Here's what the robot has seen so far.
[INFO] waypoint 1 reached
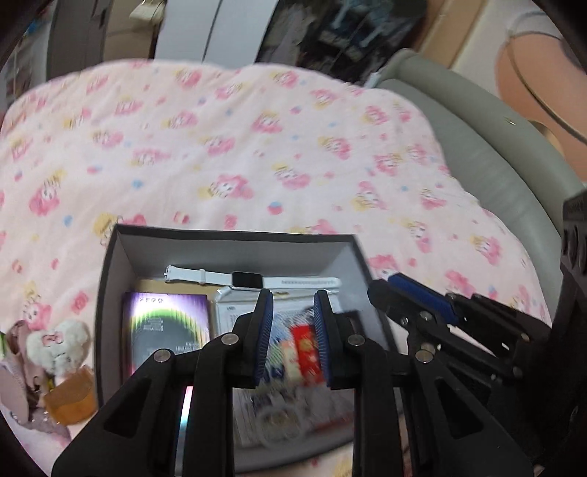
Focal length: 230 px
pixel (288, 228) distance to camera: 16.0 inches
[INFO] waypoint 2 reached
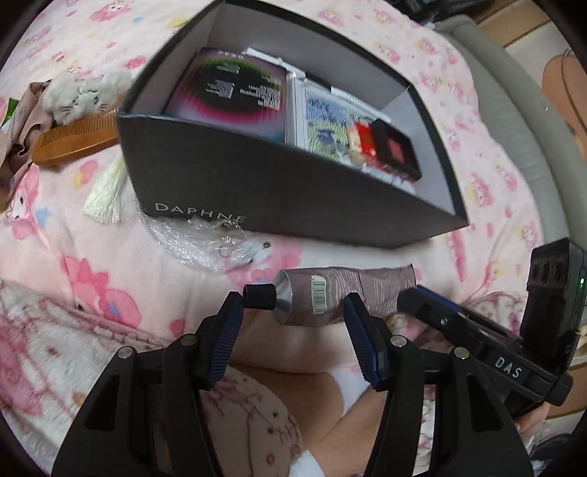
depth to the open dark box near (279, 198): 5.7 inches
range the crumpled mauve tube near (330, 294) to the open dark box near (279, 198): 2.7 inches
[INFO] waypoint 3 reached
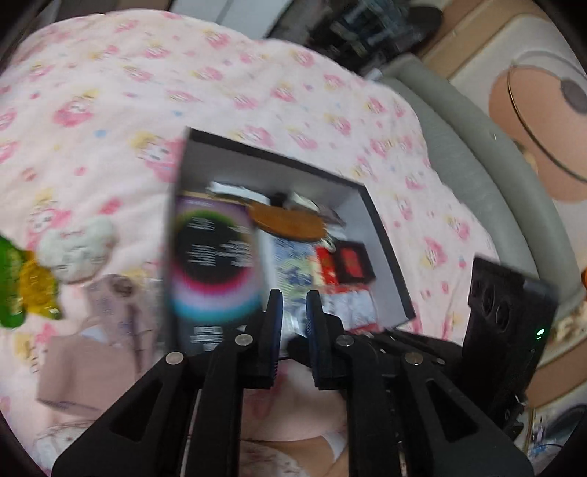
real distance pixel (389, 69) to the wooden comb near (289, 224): 54.5 inches
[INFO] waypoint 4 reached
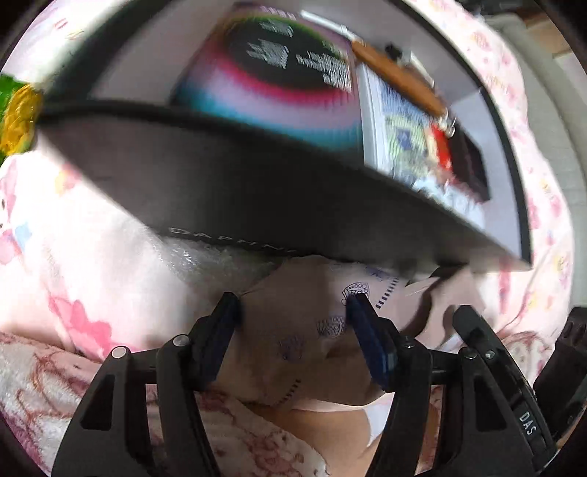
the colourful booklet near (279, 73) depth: 4.5 inches
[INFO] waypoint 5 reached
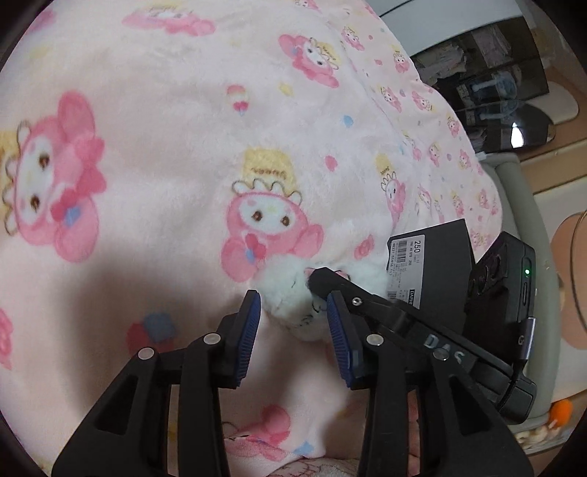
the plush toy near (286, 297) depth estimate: 5.6 inches
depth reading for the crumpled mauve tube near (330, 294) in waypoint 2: 5.0 inches
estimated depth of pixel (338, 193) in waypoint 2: 5.5 inches
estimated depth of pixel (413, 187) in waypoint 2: 9.9 inches
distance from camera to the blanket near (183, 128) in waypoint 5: 4.5 inches
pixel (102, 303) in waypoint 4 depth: 3.6 inches
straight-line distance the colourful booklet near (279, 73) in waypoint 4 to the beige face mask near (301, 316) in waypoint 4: 5.6 inches
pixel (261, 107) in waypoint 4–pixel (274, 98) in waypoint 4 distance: 0.4 inches
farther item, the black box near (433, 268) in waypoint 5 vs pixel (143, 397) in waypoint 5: the black box near (433, 268) in waypoint 5
